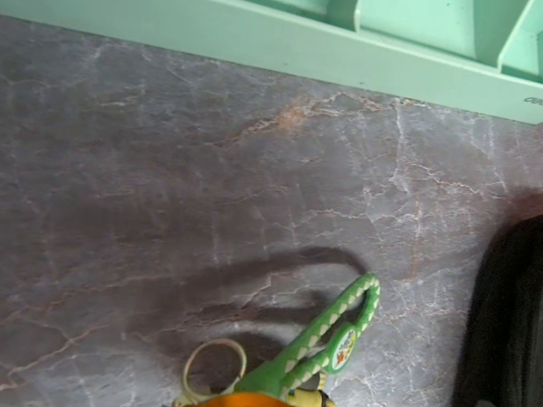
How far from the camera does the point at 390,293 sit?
18.3 cm

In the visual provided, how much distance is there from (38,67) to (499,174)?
0.236 meters

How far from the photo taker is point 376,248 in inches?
7.24

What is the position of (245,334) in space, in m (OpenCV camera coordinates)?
(-0.010, 0.055, 0.167)

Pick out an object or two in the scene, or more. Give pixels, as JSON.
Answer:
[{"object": "green decoration", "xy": [324, 343]}]

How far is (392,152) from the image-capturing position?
191mm

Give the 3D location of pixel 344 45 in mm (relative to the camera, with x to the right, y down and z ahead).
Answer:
(31, -62, 150)

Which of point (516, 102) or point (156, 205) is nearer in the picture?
point (156, 205)

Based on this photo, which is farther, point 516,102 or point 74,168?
point 516,102

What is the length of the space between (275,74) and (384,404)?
0.541 ft

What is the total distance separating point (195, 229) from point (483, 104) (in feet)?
0.559

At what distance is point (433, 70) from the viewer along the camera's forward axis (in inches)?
6.34

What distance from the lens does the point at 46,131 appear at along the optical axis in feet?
0.525

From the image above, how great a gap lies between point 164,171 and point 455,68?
13.7 centimetres

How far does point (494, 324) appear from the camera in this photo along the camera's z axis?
6.83 inches

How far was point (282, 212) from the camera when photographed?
175mm

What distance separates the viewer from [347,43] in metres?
0.148
